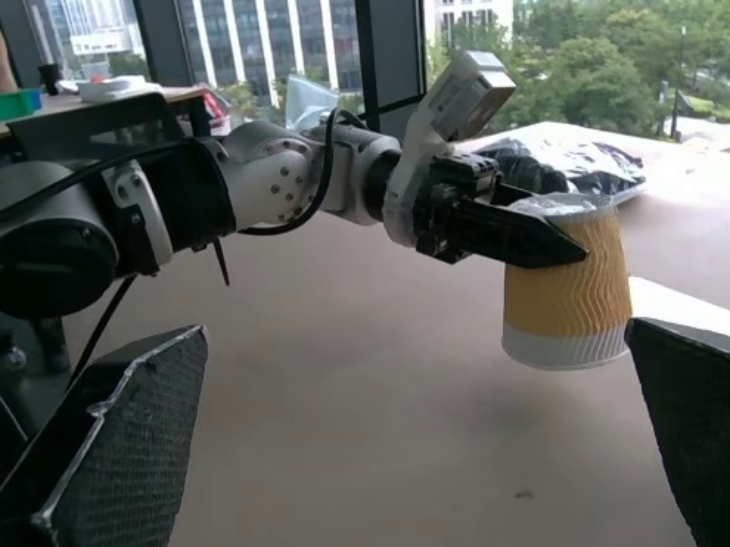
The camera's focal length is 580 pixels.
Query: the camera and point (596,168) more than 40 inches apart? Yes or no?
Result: No.
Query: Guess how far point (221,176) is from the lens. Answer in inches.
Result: 13.5
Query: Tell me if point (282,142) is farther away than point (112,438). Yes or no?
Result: Yes.
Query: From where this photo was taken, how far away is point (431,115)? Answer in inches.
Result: 13.5
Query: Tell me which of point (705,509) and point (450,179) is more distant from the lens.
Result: point (450,179)
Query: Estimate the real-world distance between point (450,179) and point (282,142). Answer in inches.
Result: 4.3
